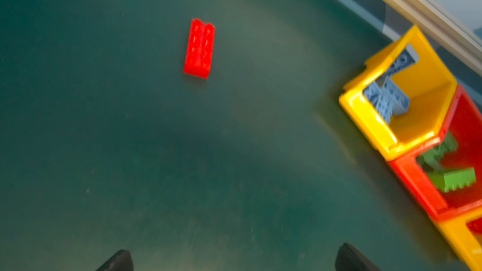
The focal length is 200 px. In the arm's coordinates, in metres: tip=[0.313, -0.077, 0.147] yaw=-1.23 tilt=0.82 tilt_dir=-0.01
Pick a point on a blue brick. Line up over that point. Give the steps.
Blue brick: pixel (394, 94)
Where the gripper would land: (184, 228)
Offset right in the picture ≈ 0.346 m
Offset up in the picture ≈ 0.192 m
Picture right, in the arm's axes = (cos(yaw), sin(yaw)) = (cos(-1.23), sin(-1.23)) = (0.334, -0.942)
Picture up, in the arm's axes = (-sin(yaw), cos(yaw)) = (0.942, 0.334)
Move = offset right · picture right + offset up · picture up = 0.346 · (0.334, -0.942) + 0.192 · (0.942, 0.334) = (0.296, -0.262) m
New position = tip + move = (0.313, -0.077) + (0.296, -0.262) = (0.609, -0.339) m
Distance to move = √(0.296² + (-0.262)²) = 0.395 m
Lined up to begin with (within 0.02 m)? 0.395 ≥ 0.02, so no
